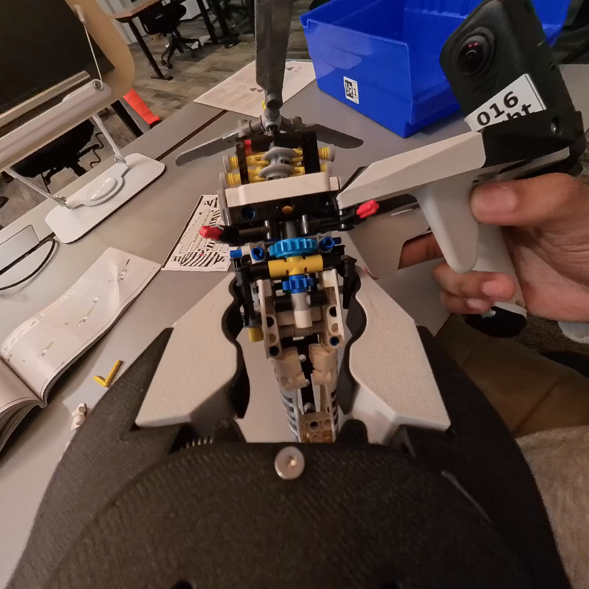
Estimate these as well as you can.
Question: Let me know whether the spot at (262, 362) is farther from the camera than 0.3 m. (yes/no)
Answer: no

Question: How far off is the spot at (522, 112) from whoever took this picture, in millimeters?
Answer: 155 mm

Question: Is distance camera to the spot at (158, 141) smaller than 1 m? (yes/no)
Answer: yes

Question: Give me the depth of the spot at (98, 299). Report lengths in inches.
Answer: 12.8 in

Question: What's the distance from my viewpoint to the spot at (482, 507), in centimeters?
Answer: 4.7 cm

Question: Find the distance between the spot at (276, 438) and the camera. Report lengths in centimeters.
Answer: 19.3 cm

